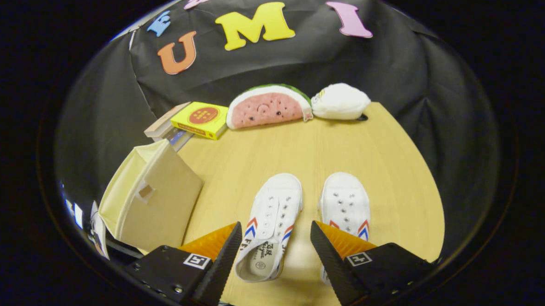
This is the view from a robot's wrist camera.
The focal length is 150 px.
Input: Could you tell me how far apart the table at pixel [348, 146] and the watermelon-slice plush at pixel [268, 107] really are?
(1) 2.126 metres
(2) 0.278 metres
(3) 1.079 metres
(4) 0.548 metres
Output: (2)
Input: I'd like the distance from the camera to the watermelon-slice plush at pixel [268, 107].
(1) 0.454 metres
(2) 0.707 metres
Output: (1)
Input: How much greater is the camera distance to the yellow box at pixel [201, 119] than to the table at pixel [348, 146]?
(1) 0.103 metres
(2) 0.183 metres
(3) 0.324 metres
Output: (2)
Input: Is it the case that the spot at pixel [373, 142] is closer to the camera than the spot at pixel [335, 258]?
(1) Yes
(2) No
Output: (2)
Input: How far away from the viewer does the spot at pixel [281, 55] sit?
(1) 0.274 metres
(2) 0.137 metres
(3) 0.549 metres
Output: (3)
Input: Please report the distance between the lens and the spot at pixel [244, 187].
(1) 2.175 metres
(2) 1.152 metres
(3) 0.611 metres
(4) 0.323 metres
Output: (4)
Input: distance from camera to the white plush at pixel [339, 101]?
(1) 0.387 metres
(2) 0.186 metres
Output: (1)
